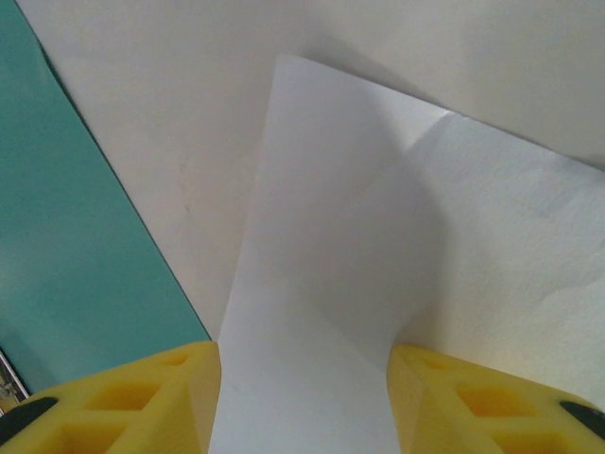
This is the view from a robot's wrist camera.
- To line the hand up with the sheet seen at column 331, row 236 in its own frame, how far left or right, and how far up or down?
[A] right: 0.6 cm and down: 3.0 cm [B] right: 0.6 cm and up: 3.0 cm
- B
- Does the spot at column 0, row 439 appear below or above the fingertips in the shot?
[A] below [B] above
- A
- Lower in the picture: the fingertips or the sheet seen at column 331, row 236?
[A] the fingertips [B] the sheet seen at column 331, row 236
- A
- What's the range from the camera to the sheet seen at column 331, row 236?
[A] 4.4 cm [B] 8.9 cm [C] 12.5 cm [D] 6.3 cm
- B
